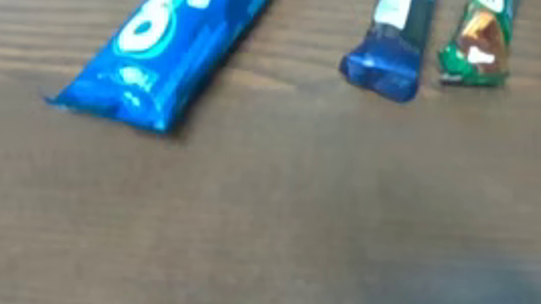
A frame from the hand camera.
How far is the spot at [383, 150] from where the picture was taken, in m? 0.290 m.
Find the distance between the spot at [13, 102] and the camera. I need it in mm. 329 mm.
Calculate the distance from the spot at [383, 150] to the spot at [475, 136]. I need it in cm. 4.4 cm.
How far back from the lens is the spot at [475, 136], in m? 0.292 m.
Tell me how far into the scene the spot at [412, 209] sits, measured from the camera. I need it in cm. 26.9 cm.
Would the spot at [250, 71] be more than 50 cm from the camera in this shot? Nope.
